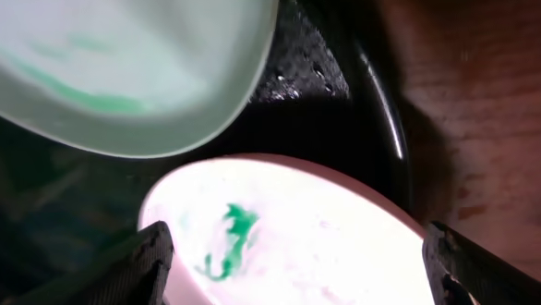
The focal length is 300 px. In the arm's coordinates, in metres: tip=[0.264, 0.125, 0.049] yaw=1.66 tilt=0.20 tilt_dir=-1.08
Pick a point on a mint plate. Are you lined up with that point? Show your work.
Mint plate: at (130, 56)
Where the gripper would land: (308, 177)
Error right in the picture ≈ -0.084 m
Error up in the picture ≈ 0.044 m
Picture right, in the arm's axes = (cos(yaw), sin(yaw)) = (cos(1.66), sin(1.66)) = (-0.089, 0.996)
Picture up, in the arm's axes = (-sin(yaw), cos(yaw)) = (-0.996, -0.089)
Move = error right × picture right + error up × picture up = -0.084 × (-0.089, 0.996) + 0.044 × (-0.996, -0.089) = (-0.036, -0.088) m
New position = tip + move = (0.264, 0.125) + (-0.036, -0.088) = (0.228, 0.037) m
Distance to move = √((-0.036)² + (-0.088)²) = 0.095 m
Lined up (within 0.02 m)? 0.095 ≥ 0.02, so no
